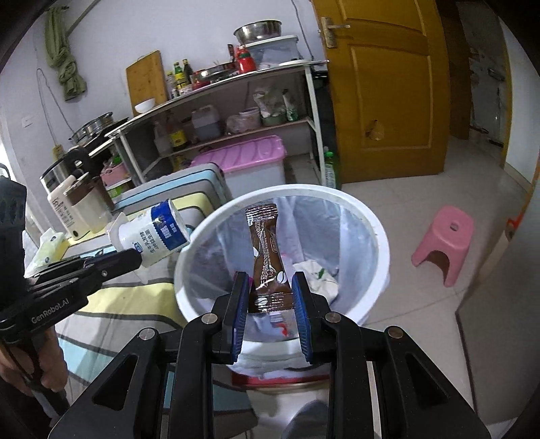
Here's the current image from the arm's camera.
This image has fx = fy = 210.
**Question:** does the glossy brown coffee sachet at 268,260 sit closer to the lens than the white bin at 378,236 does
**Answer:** yes

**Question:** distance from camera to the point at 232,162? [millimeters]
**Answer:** I'd estimate 964 millimeters.

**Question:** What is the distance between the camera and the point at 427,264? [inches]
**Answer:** The depth is 26.0 inches.

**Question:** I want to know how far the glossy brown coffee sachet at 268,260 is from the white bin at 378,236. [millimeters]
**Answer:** It's about 130 millimeters.

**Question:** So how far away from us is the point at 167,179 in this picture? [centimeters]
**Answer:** About 48.0 centimeters.

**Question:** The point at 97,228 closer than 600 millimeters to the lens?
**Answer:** yes

